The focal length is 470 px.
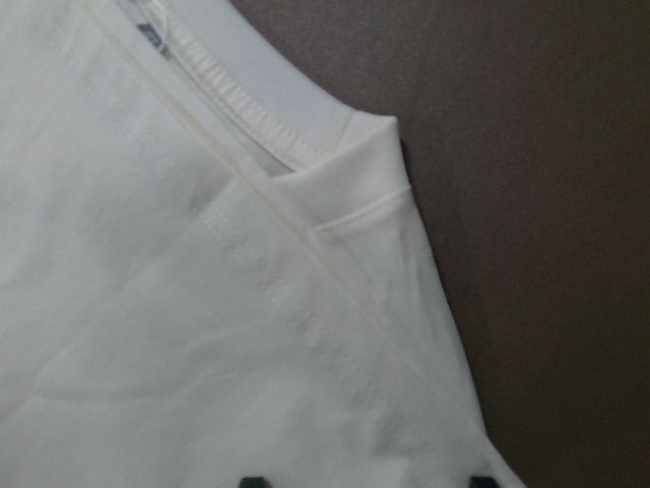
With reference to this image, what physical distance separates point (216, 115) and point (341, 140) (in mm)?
46

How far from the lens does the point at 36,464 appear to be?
6.83 inches

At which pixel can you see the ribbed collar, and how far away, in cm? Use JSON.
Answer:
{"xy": [255, 103], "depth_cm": 16.5}

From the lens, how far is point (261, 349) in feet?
0.519

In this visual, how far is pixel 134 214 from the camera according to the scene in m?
0.171

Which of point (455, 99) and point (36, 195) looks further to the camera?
point (36, 195)

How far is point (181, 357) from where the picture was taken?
16.4 cm

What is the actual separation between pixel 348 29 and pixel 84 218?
0.117 meters

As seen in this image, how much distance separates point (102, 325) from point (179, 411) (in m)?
0.043

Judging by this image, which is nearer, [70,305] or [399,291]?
[399,291]

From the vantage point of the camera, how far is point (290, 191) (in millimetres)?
158

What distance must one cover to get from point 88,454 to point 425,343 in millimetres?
127

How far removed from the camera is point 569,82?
144 mm

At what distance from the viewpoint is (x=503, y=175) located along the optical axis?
147mm

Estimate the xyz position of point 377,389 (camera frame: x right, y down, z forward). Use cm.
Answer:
(1.6, 4.7, 14.8)

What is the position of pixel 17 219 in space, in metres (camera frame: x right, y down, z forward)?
(-0.117, -0.009, 0.177)

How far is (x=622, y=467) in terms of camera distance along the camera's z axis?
5.32 inches
